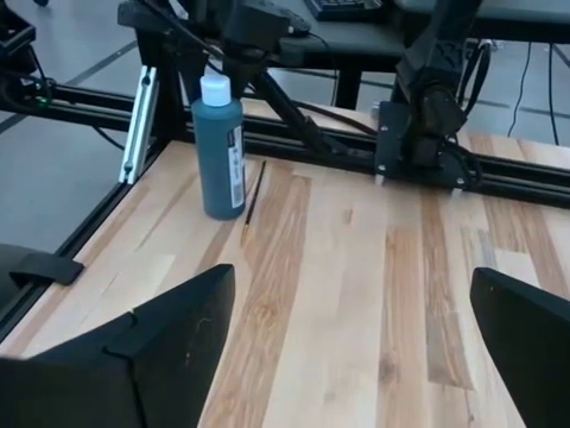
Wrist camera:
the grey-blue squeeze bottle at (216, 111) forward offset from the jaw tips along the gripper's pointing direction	0.29 m
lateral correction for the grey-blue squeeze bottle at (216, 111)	left
